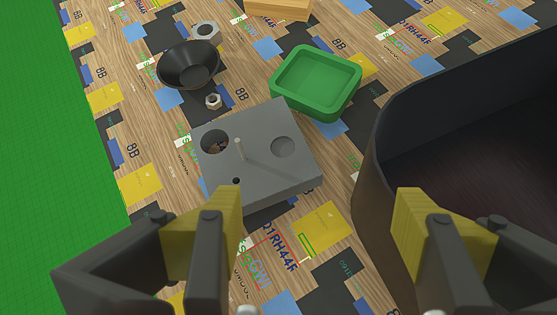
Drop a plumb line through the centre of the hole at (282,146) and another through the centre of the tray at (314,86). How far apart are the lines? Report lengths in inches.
4.4
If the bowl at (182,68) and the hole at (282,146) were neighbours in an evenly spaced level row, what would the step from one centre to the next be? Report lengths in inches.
7.3
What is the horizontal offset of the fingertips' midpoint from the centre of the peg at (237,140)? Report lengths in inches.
5.5
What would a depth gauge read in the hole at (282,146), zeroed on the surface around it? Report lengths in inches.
0.2
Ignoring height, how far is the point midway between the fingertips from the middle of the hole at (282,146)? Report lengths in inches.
5.4
